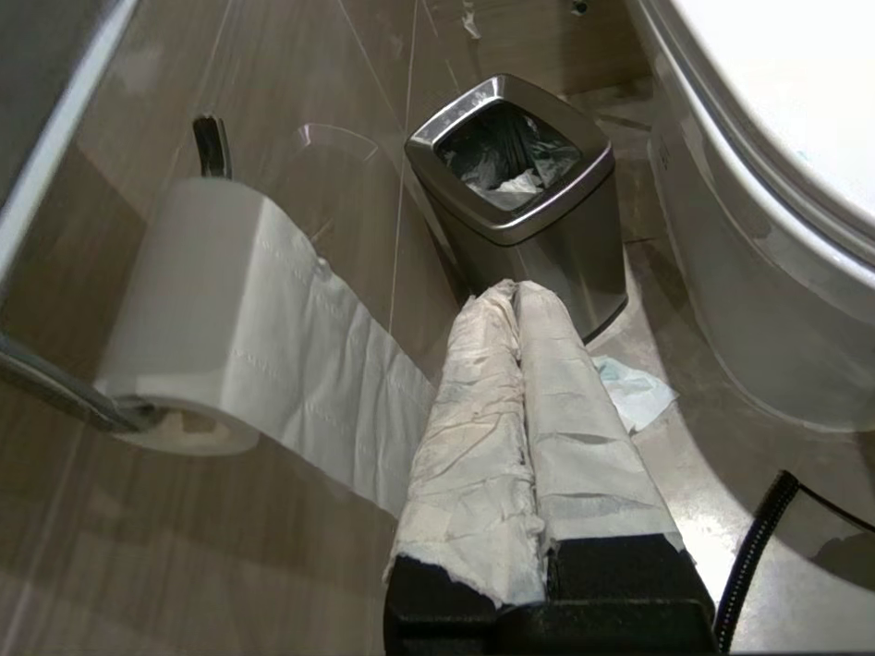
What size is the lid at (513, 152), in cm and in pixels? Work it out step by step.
Physical size ≈ 19.0 cm
Edge pixels: (447, 208), (570, 105)
Size in pixels = √((570 − 447)² + (208 − 105)²) = 160 px
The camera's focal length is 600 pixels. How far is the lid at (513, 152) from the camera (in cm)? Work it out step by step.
Depth = focal length × physical size ÷ size in pixels = 600 × 19.0 ÷ 160 = 71.2 cm
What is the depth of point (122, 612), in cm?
26.3
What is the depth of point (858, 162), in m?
0.35
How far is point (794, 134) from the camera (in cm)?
37.6
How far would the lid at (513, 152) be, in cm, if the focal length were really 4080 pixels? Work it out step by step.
Depth = focal length × physical size ÷ size in pixels = 4080 × 19.0 ÷ 160 = 484.5 cm
